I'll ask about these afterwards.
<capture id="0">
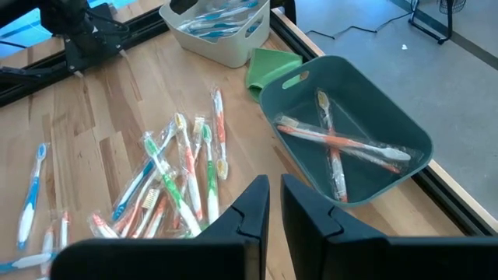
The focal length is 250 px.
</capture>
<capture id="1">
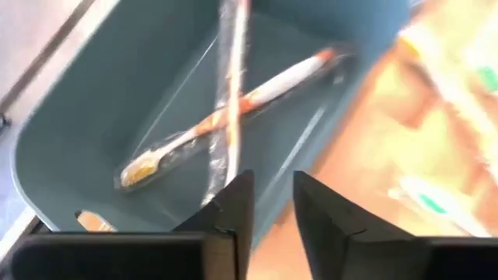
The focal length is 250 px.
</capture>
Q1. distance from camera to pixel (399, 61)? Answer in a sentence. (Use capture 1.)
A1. That's 0.19 metres.

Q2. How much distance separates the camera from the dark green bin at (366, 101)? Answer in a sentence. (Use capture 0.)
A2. The dark green bin at (366, 101) sits about 0.36 metres away.

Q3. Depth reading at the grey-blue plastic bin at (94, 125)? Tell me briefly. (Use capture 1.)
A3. Depth: 0.17 metres.

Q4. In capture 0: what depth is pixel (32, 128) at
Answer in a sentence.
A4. That's 0.50 metres.

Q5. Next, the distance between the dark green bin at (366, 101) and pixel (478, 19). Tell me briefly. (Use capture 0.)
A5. Best guess: 1.86 metres.

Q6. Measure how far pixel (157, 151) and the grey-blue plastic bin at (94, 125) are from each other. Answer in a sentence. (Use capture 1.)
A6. The distance is about 0.05 metres.

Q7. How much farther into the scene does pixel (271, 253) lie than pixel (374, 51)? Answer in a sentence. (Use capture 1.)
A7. My estimate is 0.03 metres.

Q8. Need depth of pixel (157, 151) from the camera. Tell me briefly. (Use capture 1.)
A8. 0.19 metres, roughly.

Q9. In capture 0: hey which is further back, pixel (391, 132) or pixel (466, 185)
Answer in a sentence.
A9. Pixel (466, 185) is more distant.

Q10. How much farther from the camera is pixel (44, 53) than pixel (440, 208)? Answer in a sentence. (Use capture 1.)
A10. That's about 1.18 metres.

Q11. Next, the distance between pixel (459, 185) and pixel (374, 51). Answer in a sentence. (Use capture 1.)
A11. I'd say 0.11 metres.

